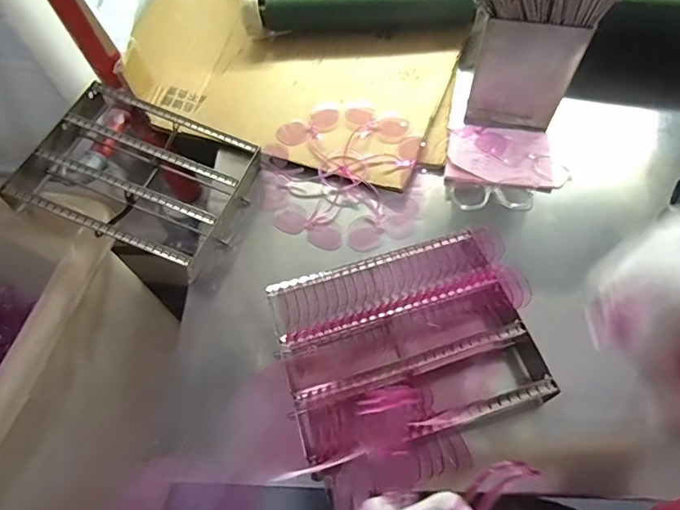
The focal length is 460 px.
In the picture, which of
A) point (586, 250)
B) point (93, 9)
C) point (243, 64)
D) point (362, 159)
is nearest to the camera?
point (93, 9)

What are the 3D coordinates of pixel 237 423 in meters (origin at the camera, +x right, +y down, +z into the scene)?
(-0.228, 0.375, 1.015)

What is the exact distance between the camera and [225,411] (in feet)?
3.300

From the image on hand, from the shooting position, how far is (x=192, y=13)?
3.033 feet

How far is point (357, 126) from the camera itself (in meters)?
0.804

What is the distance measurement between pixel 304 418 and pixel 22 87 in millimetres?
714

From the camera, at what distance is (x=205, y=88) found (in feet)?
2.920

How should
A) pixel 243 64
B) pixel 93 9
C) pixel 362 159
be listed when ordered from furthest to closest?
1. pixel 243 64
2. pixel 362 159
3. pixel 93 9

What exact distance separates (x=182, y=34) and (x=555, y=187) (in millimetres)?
757

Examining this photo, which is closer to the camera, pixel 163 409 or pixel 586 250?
pixel 586 250

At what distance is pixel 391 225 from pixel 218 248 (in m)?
0.278

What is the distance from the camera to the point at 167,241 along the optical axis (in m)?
1.061

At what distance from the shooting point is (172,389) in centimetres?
95.4

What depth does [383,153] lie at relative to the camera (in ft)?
2.584

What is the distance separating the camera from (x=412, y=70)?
859 mm

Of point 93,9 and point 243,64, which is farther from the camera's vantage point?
point 243,64

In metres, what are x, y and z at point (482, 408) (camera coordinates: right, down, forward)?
(0.166, 0.179, 0.534)

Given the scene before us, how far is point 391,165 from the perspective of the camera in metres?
0.761

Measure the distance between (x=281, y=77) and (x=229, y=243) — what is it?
370 millimetres

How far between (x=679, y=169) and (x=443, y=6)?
0.524 m

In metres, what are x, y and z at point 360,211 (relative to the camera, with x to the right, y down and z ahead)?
(0.033, -0.072, 0.750)

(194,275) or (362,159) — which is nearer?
(194,275)

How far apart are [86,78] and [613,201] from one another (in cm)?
87.2
